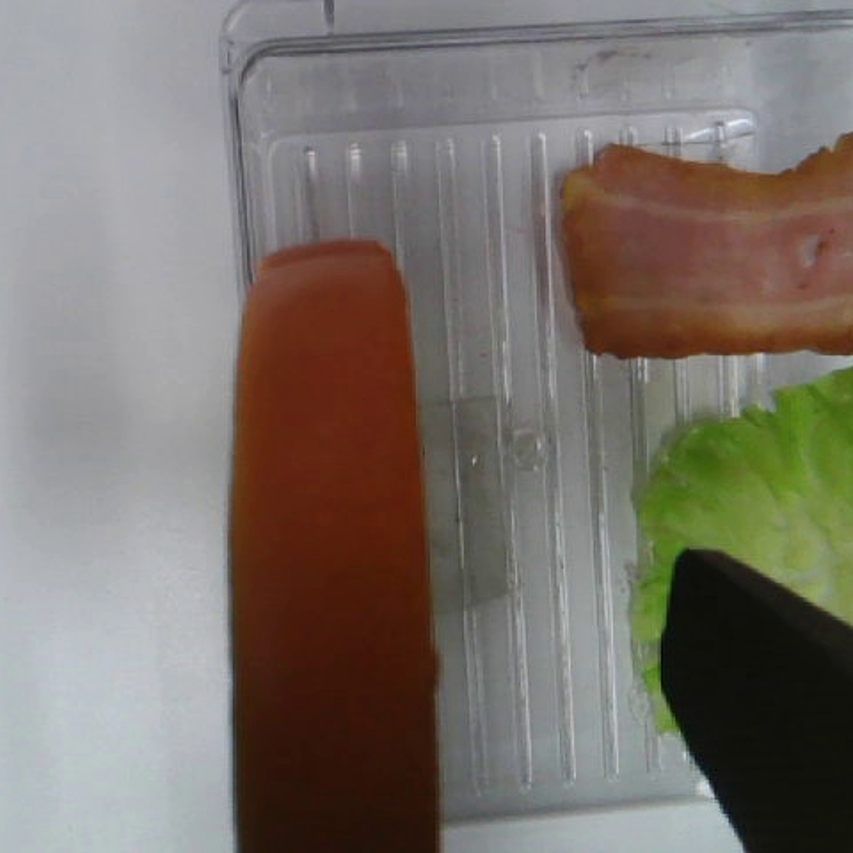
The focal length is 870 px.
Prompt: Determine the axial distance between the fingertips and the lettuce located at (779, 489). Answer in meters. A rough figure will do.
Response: 0.08 m

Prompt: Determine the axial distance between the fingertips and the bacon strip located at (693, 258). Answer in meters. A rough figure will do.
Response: 0.10 m

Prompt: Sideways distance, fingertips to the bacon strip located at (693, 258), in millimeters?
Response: right 91 mm

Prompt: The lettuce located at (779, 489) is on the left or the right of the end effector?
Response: right

